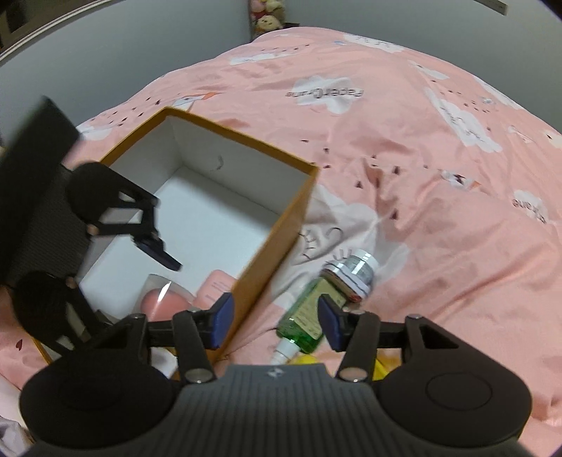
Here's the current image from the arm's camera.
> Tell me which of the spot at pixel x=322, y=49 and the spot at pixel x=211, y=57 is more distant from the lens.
The spot at pixel x=211, y=57.
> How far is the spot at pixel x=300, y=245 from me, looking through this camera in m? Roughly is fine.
0.32 m.
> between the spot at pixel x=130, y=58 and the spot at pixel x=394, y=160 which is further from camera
The spot at pixel x=130, y=58.
